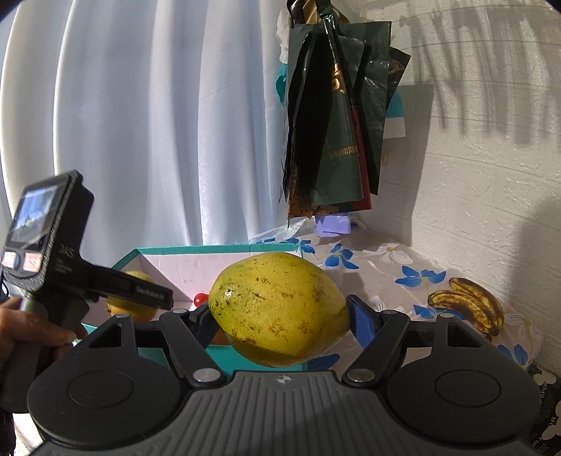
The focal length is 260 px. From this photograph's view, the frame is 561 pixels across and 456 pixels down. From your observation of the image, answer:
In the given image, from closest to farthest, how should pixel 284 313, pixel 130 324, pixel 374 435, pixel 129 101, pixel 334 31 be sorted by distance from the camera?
pixel 374 435 < pixel 130 324 < pixel 284 313 < pixel 334 31 < pixel 129 101

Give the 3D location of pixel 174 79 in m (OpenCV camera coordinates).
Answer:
(-0.240, -0.344, 0.462)

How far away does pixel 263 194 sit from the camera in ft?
2.143

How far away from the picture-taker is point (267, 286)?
10.1 centimetres

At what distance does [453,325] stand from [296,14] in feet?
1.722

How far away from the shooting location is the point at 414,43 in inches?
15.36

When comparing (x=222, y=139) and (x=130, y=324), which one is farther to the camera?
(x=222, y=139)

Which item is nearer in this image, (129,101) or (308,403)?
(308,403)

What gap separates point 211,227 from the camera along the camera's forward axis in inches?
24.75

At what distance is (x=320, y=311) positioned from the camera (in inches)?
3.97

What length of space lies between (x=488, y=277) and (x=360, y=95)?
420 millimetres

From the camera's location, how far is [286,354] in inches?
3.78

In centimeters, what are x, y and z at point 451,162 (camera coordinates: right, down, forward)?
(33.0, -14.5, 42.7)

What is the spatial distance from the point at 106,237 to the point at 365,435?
63.2 cm

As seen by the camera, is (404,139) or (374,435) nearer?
(374,435)

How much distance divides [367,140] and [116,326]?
43.6cm

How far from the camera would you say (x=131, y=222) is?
533 mm

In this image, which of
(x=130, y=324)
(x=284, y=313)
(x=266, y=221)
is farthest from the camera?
(x=266, y=221)

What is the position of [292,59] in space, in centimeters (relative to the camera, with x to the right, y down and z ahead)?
(1.3, -27.9, 34.5)

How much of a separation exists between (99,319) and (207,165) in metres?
0.408

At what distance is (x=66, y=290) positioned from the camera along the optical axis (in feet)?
0.427

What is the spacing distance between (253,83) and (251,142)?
0.482 feet

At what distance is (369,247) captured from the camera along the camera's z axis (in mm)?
593
